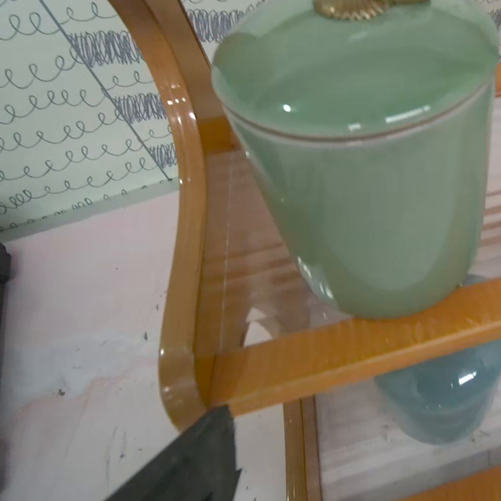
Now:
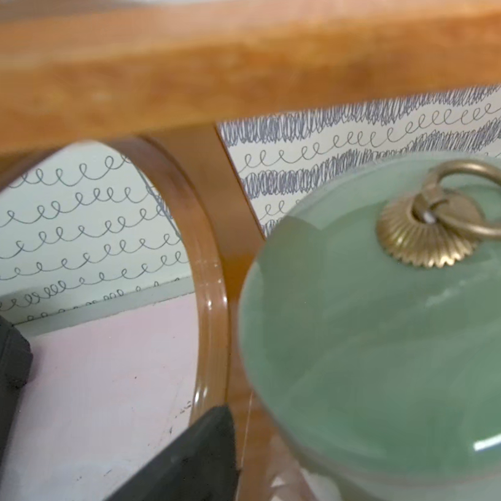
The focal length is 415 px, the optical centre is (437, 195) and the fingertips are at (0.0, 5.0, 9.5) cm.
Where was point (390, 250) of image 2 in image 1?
[324, 14]
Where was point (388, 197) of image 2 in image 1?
out of view
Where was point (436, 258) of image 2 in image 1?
[357, 13]
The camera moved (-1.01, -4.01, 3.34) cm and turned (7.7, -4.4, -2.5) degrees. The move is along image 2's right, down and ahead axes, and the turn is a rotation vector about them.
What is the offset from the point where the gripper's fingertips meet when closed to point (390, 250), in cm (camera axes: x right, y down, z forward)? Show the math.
In image 1: (324, 14)
Lens distortion: small, but non-square pixels can throw off triangulation
Estimated depth ≈ 7.9 cm
Right of the camera = (x - centre x) * depth / focal length = (390 - 437) * 7.9 / 415 = -0.9 cm
Down from the camera = (y - centre y) * depth / focal length = (250 - 195) * 7.9 / 415 = 1.0 cm
Offset = (right, down, depth) - fingertips = (-0.9, 1.0, 7.9) - (0.0, 5.0, 9.5) = (-0.9, -4.0, -1.6) cm
Would closing now pinch that exact spot? no
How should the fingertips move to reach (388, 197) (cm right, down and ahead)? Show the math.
In image 1: out of view, so can't triangulate
Estimated depth ≈ 9.0 cm
Right of the camera = (x - centre x) * depth / focal length = (388 - 437) * 9.0 / 415 = -1.1 cm
Down from the camera = (y - centre y) * depth / focal length = (197 - 195) * 9.0 / 415 = 0.0 cm
Offset = (right, down, depth) - fingertips = (-1.1, 0.0, 9.0) - (0.0, 5.0, 9.5) = (-1.1, -5.0, -0.5) cm
Would closing now pinch that exact spot? no
